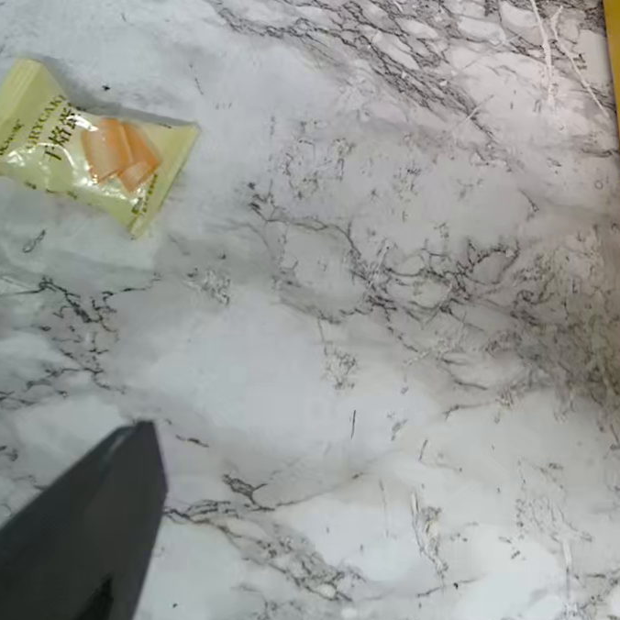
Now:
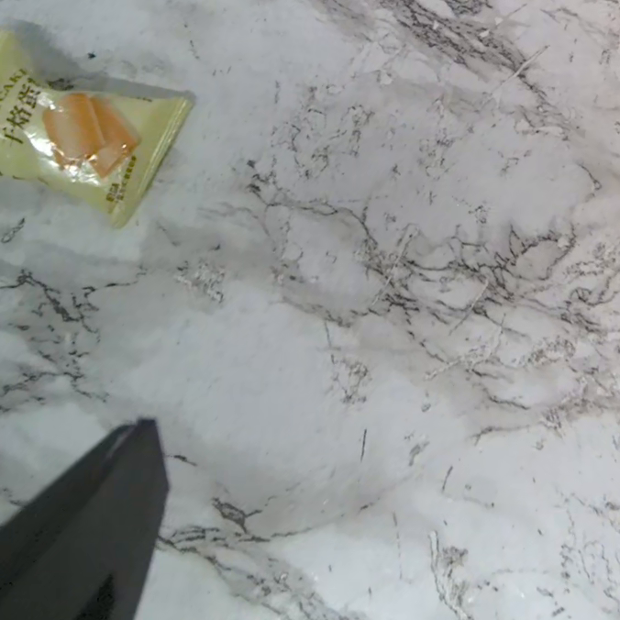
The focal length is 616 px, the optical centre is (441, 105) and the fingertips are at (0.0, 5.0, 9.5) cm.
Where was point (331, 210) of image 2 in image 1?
[321, 225]
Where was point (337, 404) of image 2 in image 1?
[330, 390]
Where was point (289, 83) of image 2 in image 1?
[282, 118]
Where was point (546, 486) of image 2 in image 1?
[502, 452]
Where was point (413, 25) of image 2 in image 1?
[385, 73]
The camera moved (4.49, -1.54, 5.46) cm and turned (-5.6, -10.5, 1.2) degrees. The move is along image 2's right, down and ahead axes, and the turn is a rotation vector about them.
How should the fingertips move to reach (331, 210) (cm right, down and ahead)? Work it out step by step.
Same point in image 1: (321, 225)
Lens distortion: small
With the camera's turn undone = (321, 225) rotated by (5.6, 10.5, -1.2) degrees = (438, 163)
Parallax in x = 438 - 331 = 107 px
Pixels from centre = 438 - 441 = -3 px
Depth = (focal length * move right - pixels from centre * move ahead) / parallax = (616 * 4.49 - (-3) * 5.46) / 107 = (2765.84 - (-16.38)) / 107 = 2782.22 / 107 = 26.0 cm
Right of the camera ≈ -4.6 cm
Down from the camera ≈ 4.2 cm
From the fingertips = (right, down, depth) - fingertips = (-4.6, 4.2, 26.0) - (0.0, 5.0, 9.5) = (-4.6, -0.8, 16.5) cm
Is that point where the fingertips would close? no
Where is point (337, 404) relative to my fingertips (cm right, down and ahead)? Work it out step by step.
Same point in image 1: (330, 390)
Lens distortion: small
With the camera's turn undone = (330, 390) rotated by (5.6, 10.5, -1.2) degrees = (451, 317)
Parallax in x = 451 - 337 = 114 px
Pixels from centre = 451 - 441 = 10 px
Depth = (focal length * move right - pixels from centre * move ahead) / parallax = (616 * 4.49 - 10 * 5.46) / 114 = (2765.84 - 54.6) / 114 = 2711.24 / 114 = 23.8 cm
Right of the camera ≈ -4.1 cm
Down from the camera ≈ 10.9 cm
From the fingertips = (right, down, depth) - fingertips = (-4.1, 10.9, 23.8) - (0.0, 5.0, 9.5) = (-4.1, 5.9, 14.3) cm
Is that point where the fingertips would close? no
